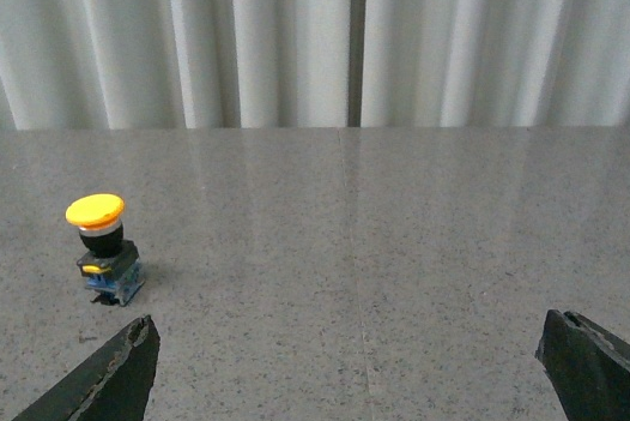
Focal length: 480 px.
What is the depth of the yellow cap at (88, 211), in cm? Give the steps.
Real size: about 3.8 cm
Opposite edges: (66, 211), (122, 211)
Apparent size = 122 - 66 = 56 px
Depth = focal length * real size / apparent size = 480 * 3.8 / 56 = 32.6 cm
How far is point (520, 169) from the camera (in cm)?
56.2
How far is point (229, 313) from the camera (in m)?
0.348
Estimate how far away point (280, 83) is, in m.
0.705
